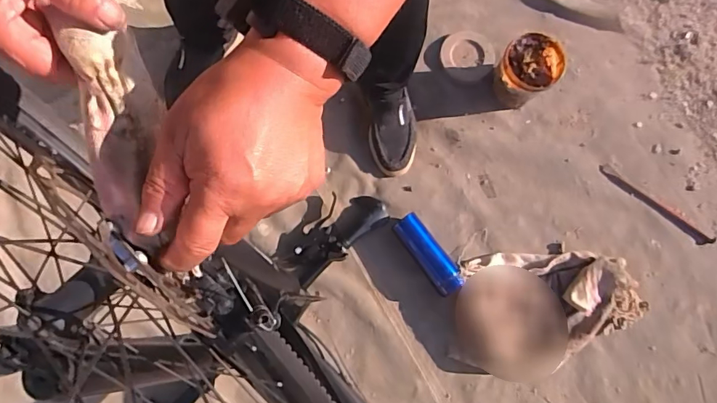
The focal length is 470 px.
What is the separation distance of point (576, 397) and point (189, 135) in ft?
3.110

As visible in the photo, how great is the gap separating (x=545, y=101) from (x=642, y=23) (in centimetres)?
35.3

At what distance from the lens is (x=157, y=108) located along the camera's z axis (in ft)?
0.994

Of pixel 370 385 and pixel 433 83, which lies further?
pixel 433 83

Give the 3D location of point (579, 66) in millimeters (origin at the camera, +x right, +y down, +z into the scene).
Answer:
(512, -311, 1086)

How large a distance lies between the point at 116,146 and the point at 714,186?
1.212 metres

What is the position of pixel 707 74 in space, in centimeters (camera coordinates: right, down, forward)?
(83.6, -30.5, 112.5)

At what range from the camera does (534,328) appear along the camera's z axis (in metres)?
0.931

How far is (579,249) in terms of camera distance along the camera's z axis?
988mm

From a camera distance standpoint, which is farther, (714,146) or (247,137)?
(714,146)

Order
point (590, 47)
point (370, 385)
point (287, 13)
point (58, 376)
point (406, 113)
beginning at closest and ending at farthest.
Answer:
point (287, 13) < point (58, 376) < point (370, 385) < point (406, 113) < point (590, 47)

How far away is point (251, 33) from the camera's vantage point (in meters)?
0.281

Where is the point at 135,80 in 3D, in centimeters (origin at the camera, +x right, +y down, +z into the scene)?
(-14.2, -7.7, 30.0)

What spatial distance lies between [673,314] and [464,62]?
0.688m

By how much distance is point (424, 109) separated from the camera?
1059 millimetres

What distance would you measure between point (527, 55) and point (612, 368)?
2.148 ft

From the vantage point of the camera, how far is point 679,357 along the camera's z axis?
92.7 centimetres

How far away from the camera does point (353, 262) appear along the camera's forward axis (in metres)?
0.965

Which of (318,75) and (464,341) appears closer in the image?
(318,75)

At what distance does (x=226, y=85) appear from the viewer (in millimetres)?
263

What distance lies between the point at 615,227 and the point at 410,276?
46.2 centimetres

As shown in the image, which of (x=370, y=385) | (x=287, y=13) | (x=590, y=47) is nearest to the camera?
(x=287, y=13)

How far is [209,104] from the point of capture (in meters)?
0.260
